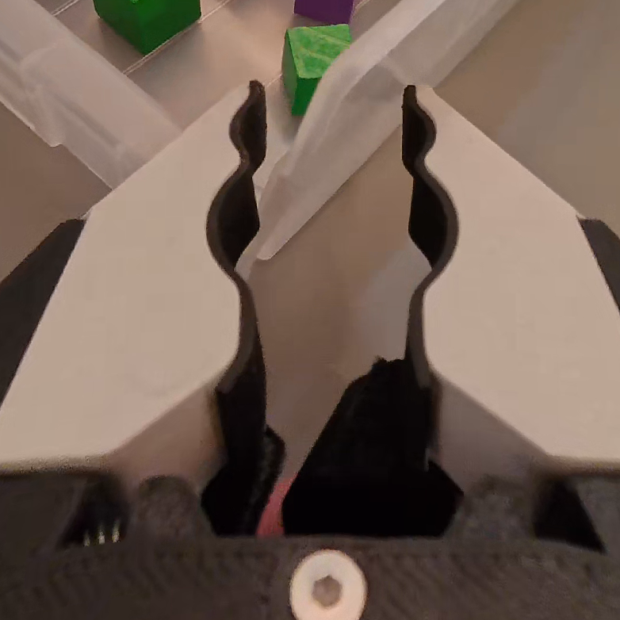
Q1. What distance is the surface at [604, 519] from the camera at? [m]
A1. 0.064 meters

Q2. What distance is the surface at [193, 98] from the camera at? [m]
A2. 0.193 meters

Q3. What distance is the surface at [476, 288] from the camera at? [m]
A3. 0.083 meters

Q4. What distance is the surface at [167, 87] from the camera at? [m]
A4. 0.193 meters

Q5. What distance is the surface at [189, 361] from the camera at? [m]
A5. 0.076 meters

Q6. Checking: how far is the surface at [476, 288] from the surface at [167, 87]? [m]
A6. 0.146 meters

